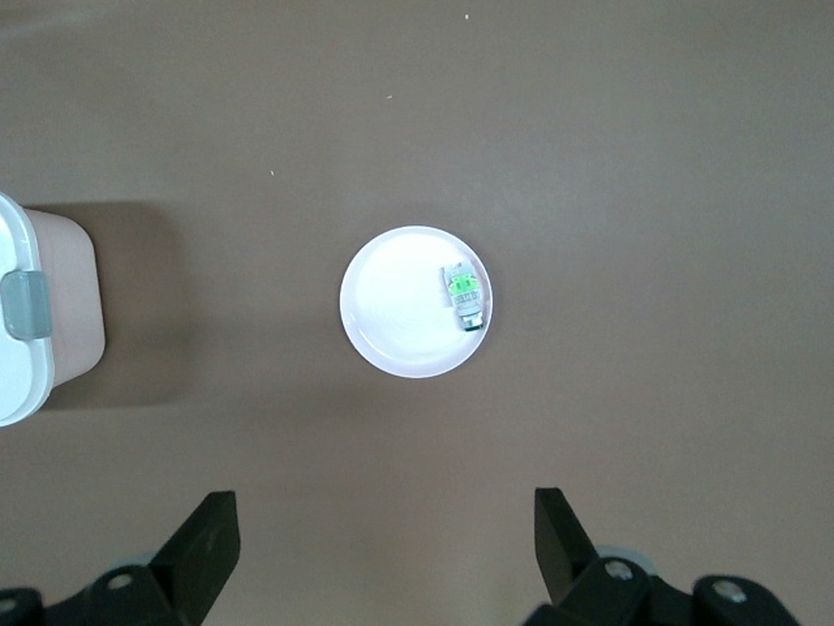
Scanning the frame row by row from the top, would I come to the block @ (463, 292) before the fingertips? Yes.
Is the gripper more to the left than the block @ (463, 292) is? Yes.
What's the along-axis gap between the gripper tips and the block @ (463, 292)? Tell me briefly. Along the gripper's pointing direction, the block @ (463, 292) lies ahead of the fingertips by 43.9 centimetres.
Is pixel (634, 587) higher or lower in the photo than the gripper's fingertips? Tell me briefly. Pixel (634, 587) is lower in the photo.
